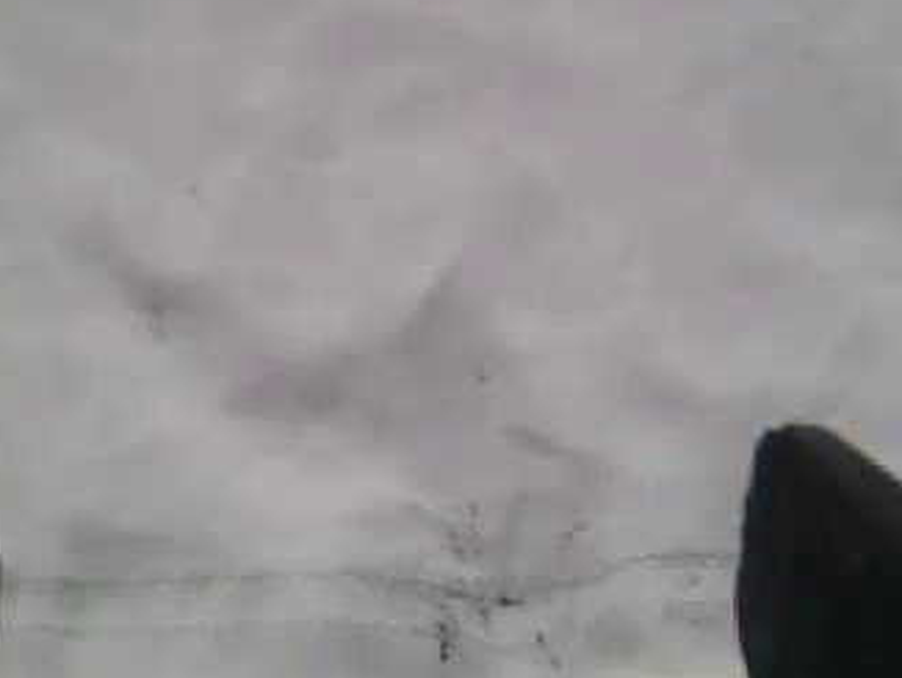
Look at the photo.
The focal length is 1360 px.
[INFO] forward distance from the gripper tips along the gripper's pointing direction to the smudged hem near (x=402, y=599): 0.064 m
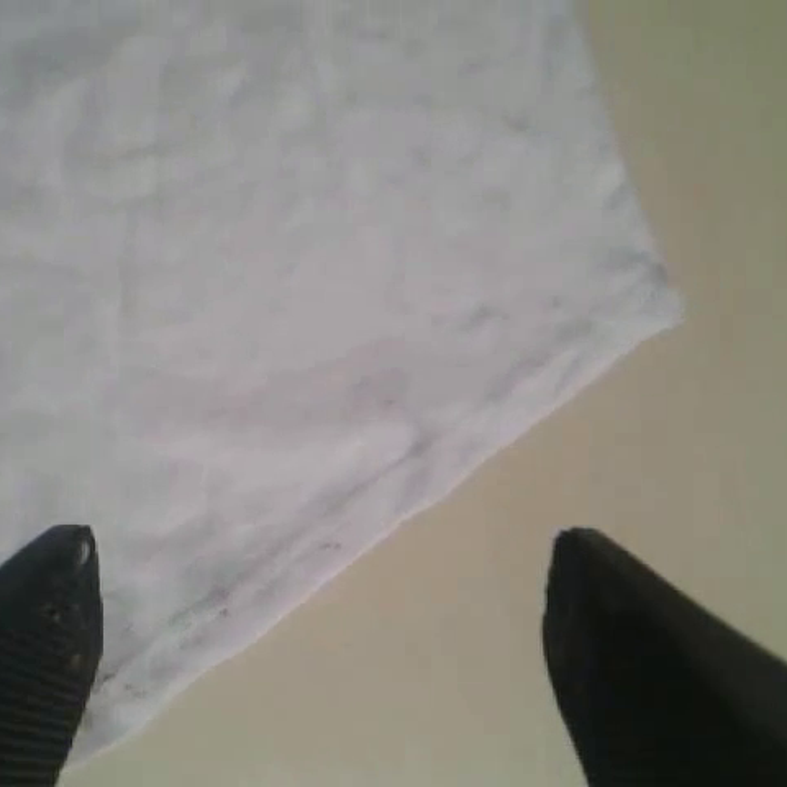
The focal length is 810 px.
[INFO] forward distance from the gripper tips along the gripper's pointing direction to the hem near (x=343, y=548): 0.136 m
